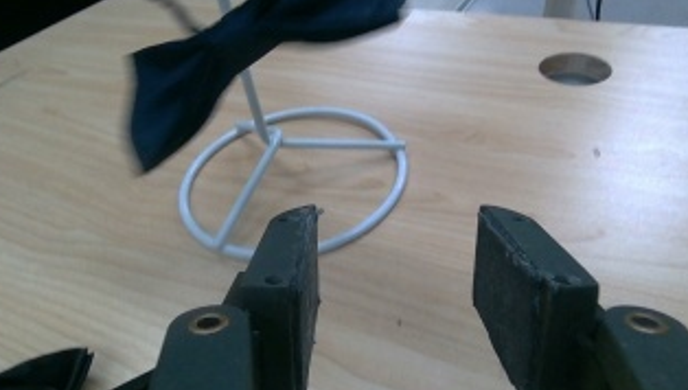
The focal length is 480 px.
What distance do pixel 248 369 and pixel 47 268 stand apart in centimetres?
24.9

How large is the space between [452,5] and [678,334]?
90.63 inches

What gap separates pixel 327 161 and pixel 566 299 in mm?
232

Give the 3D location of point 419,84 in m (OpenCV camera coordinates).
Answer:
(0.056, -0.081, 0.352)

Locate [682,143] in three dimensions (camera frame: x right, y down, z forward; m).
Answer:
(0.194, -0.030, 0.266)

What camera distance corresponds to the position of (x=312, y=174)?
28.8cm

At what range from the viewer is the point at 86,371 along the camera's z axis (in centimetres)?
19.3

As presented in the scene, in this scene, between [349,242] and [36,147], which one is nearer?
[349,242]

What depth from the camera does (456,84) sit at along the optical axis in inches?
13.59

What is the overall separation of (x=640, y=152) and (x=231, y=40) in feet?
0.76

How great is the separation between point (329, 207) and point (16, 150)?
0.25 m

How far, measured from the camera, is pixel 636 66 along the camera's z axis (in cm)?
33.3

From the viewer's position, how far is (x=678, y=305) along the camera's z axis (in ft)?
0.63

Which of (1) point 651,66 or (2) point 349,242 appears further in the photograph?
(1) point 651,66

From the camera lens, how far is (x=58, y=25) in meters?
0.56

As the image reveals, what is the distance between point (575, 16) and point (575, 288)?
169.7 centimetres

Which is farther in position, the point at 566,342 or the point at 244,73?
the point at 244,73

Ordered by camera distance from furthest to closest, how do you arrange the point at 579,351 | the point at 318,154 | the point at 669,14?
the point at 669,14 > the point at 318,154 > the point at 579,351

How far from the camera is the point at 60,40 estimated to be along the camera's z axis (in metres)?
0.52

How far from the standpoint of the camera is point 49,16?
105.6 cm

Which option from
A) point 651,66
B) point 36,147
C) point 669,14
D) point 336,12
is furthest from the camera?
point 669,14

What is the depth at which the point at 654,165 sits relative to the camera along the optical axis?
25.6 centimetres

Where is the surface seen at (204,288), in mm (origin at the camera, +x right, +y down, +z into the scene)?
(-68, 46, 234)
